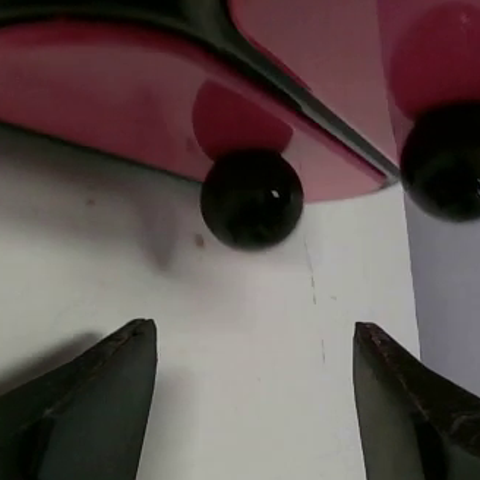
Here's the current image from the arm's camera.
Straight-line distance, gripper fingertips to the knob at pixel (464, 152)? (in centimeters)
=> About 6.9 cm from the knob at pixel (464, 152).
